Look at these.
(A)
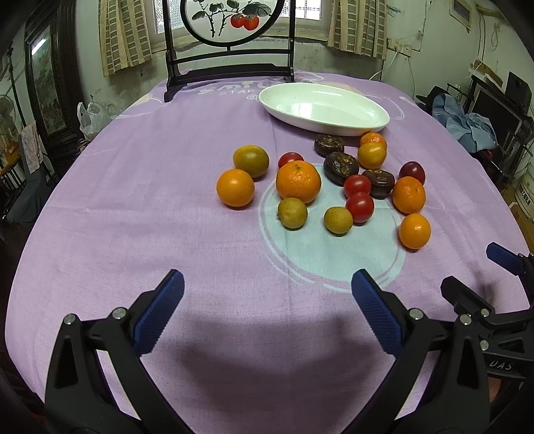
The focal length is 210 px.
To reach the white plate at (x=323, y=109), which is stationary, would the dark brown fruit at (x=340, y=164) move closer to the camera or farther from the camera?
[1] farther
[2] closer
[1]

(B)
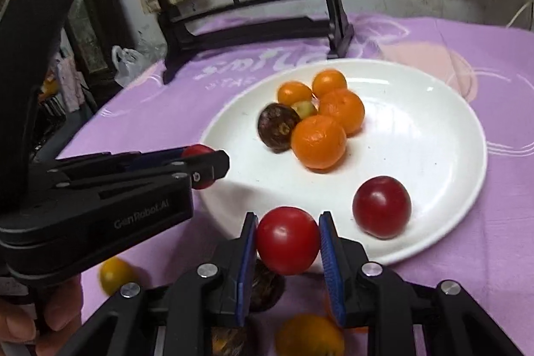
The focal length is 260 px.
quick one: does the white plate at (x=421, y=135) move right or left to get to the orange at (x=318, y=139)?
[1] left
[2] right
[1]

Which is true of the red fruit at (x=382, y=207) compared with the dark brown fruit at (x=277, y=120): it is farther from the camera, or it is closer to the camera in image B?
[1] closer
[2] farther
[1]

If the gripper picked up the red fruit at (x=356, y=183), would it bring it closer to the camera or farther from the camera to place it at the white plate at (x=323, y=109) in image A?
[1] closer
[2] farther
[2]

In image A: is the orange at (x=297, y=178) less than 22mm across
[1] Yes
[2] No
[2]

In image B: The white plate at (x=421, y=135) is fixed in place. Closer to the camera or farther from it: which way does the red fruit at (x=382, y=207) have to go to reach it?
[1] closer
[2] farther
[2]

